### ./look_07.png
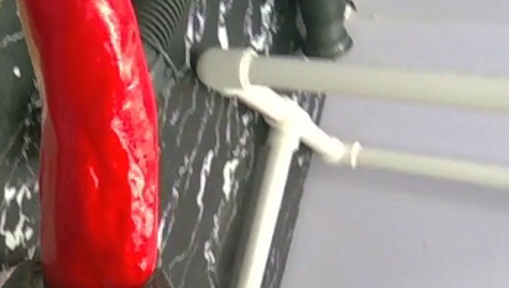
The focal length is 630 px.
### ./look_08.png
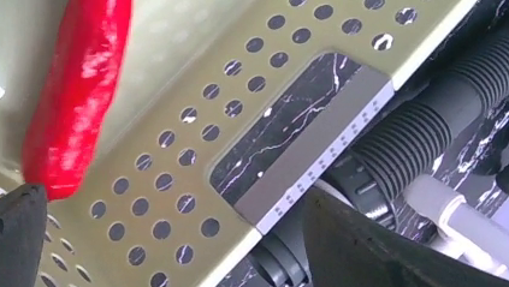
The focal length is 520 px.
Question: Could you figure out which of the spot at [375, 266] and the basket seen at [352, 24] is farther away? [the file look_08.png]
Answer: basket seen at [352, 24]

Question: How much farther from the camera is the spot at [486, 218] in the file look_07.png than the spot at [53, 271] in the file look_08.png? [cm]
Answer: 67.8

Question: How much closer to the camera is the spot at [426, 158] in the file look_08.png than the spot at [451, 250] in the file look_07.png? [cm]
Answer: 46.9

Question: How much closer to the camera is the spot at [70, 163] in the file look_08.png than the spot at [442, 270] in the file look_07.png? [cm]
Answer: 65.0

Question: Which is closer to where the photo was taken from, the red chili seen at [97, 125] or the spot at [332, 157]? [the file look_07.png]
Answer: red chili seen at [97, 125]

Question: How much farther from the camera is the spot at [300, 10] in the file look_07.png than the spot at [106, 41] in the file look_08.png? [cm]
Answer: 56.5

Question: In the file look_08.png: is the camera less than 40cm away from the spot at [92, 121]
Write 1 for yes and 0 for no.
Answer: 1

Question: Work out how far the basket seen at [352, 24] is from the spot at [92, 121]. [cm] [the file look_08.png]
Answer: 11.8

